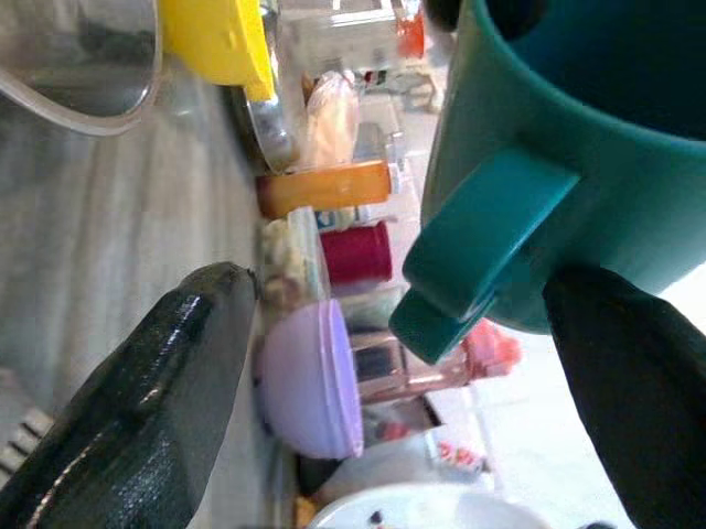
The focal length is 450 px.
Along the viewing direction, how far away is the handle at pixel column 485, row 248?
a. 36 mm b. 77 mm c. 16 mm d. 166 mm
b
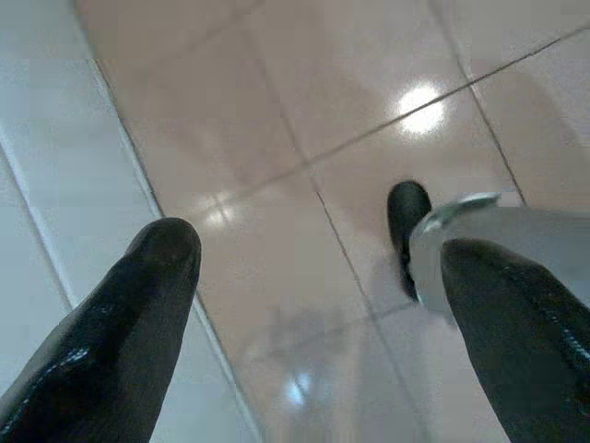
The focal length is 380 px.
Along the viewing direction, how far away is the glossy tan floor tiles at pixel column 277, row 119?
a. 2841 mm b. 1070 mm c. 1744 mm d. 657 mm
d
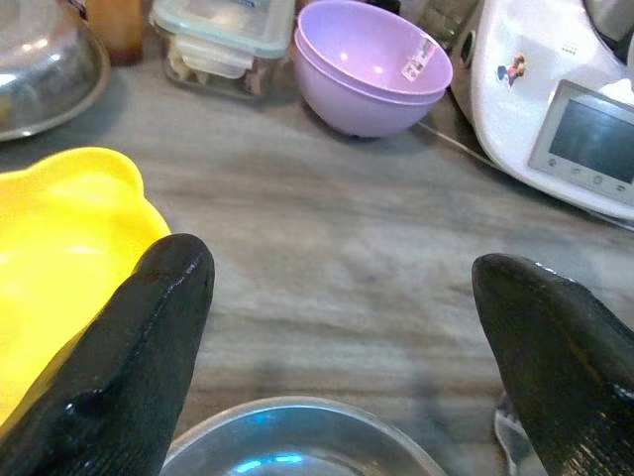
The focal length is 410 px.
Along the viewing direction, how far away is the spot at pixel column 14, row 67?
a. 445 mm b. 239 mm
b
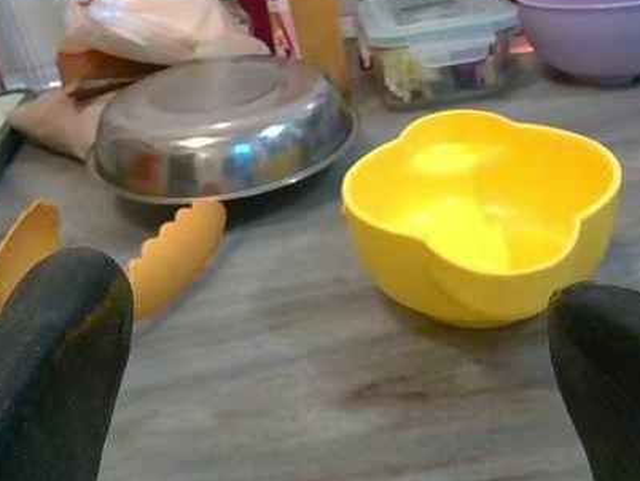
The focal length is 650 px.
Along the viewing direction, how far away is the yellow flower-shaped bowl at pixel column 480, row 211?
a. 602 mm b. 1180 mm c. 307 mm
c
